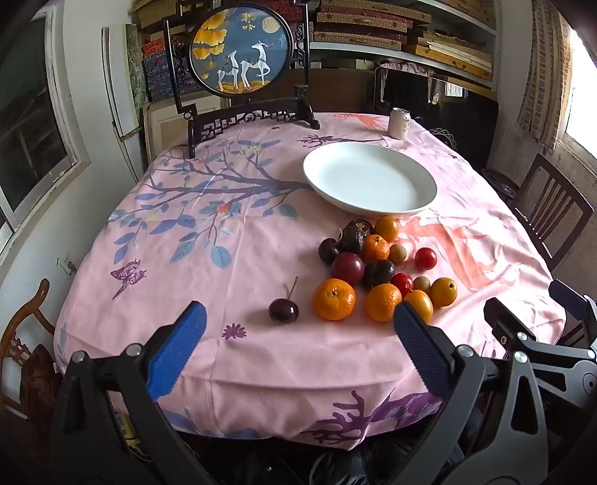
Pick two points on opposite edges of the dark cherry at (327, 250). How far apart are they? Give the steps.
Real size ≈ 2.9 cm
Opposite edges: (321, 260), (335, 240)
Size in pixels = √((335 - 321)² + (260 - 240)²) = 24 px
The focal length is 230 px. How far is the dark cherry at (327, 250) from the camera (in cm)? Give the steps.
Depth = focal length × real size / size in pixels = 230 × 2.9 / 24 = 27.8 cm
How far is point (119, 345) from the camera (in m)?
0.191
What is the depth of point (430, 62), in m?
0.948
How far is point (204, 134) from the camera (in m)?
0.583
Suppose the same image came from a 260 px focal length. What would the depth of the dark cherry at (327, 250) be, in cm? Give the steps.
Depth = focal length × real size / size in pixels = 260 × 2.9 / 24 = 31.4 cm
